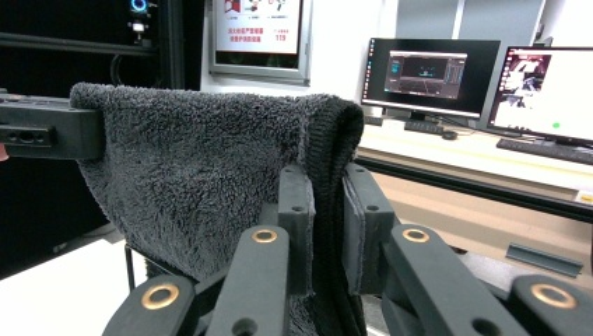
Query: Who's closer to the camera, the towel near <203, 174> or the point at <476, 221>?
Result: The towel near <203, 174>.
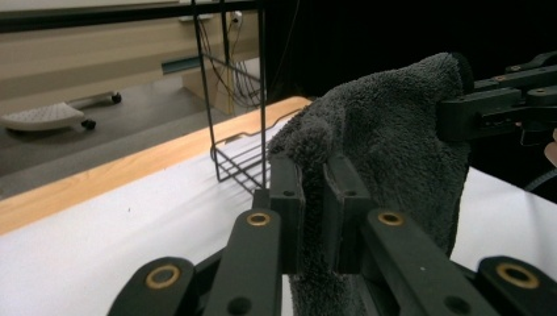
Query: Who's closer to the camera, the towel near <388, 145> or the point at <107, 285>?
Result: The towel near <388, 145>.
